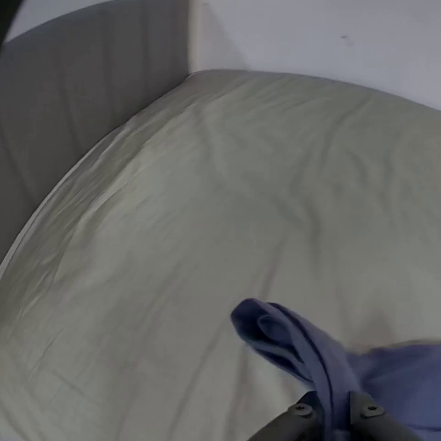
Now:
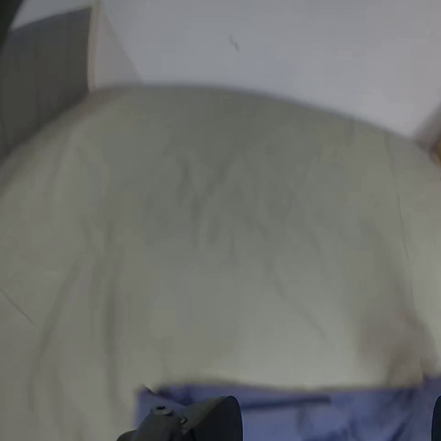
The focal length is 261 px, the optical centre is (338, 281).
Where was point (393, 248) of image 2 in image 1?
out of view
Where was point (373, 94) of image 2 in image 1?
out of view
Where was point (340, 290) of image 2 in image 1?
out of view
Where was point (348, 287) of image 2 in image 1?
out of view
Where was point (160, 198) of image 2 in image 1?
[346, 182]
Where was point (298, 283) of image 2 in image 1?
out of view
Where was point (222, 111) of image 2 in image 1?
[352, 104]
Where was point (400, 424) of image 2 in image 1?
out of view
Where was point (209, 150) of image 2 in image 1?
[365, 142]
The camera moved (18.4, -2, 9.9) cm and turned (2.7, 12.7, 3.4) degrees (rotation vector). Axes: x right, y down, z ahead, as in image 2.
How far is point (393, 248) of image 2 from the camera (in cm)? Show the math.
Match in image 1: out of view, so can't triangulate
Depth ≈ 45.9 cm
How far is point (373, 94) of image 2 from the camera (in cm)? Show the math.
Match in image 1: out of view, so can't triangulate
Depth ≈ 84.6 cm
